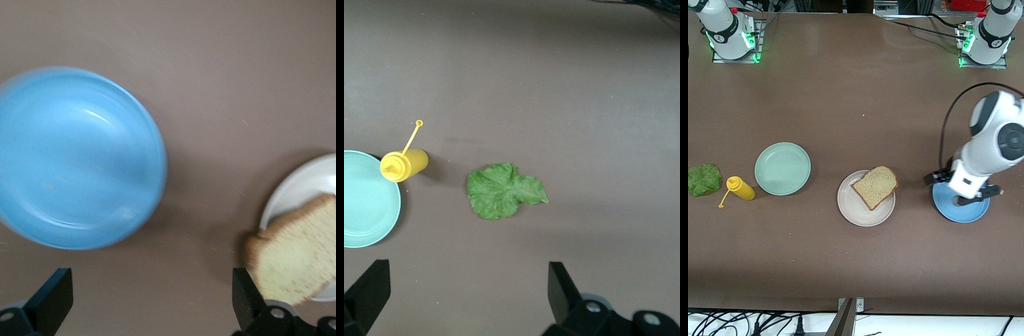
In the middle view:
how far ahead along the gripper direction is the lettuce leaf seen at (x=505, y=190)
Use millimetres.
391 mm ahead.
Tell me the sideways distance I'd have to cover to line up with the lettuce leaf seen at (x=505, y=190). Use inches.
Around 1.9 in to the right.
